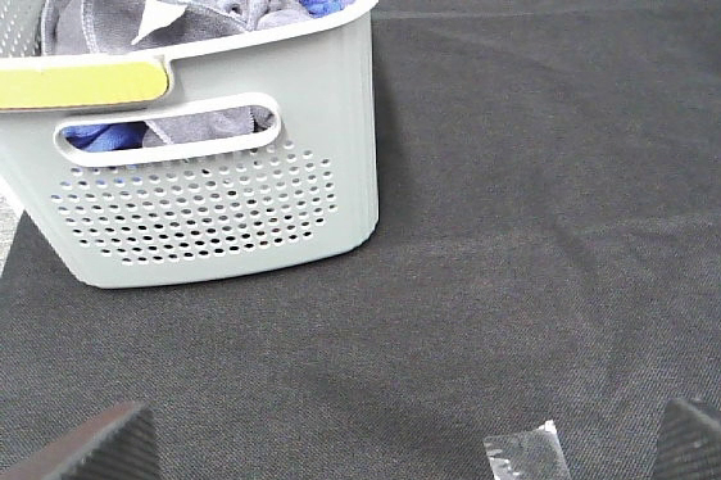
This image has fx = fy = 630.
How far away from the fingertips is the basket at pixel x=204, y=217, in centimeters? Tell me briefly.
32.6 cm.
